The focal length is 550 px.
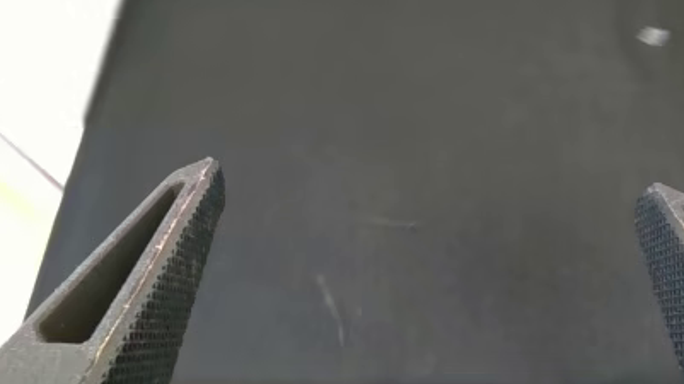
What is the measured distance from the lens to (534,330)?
1.201 ft

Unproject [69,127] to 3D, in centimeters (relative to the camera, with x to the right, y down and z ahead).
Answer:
(-22.8, -5.4, 48.1)

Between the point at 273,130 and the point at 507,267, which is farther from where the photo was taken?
the point at 273,130

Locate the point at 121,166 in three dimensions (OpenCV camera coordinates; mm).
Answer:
(-174, -20, 453)

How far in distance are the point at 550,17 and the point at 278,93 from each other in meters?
0.254

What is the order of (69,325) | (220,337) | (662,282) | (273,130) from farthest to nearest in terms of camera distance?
(273,130) > (220,337) > (662,282) > (69,325)

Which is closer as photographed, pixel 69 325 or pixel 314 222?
pixel 69 325

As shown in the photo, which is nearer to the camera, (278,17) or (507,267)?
(507,267)

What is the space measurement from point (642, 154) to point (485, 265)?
0.161 m

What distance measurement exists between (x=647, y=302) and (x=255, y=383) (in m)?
0.276

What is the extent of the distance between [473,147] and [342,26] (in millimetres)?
171

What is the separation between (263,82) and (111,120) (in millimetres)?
130

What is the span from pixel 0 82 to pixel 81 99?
0.272ft

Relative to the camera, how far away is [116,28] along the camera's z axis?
0.528 meters

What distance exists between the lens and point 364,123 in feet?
1.493

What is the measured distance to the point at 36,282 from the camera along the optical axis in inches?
16.35

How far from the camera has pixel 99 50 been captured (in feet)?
1.698

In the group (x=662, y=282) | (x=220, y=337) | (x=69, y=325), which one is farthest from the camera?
(x=220, y=337)

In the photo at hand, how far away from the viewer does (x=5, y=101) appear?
0.418 m

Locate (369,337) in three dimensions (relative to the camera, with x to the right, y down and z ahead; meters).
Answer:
(0.020, 0.100, 0.375)

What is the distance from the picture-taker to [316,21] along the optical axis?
1.682 feet

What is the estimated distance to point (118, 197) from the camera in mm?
439

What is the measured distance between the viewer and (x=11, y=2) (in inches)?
16.60
